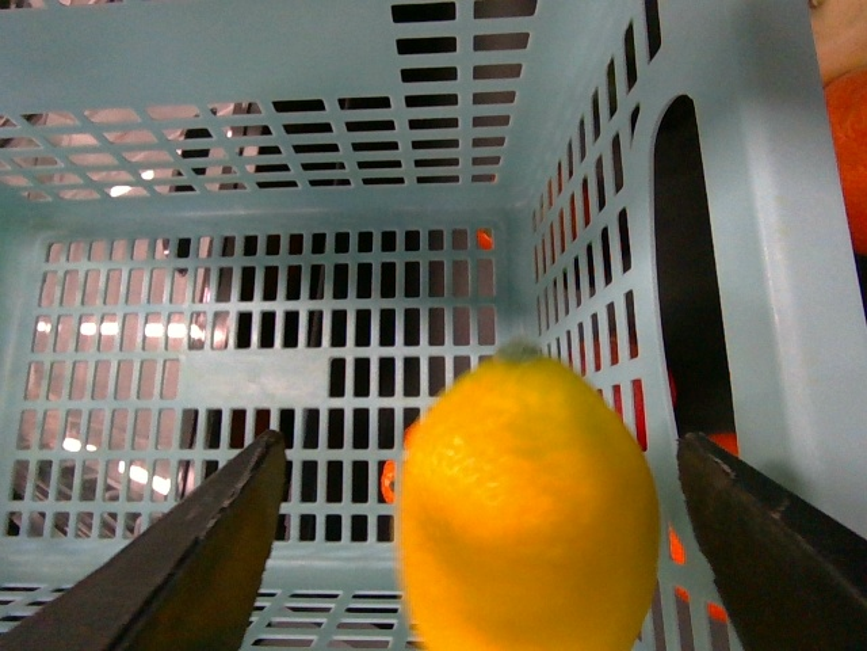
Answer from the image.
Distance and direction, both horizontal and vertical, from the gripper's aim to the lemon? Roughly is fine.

1 cm right, 1 cm down

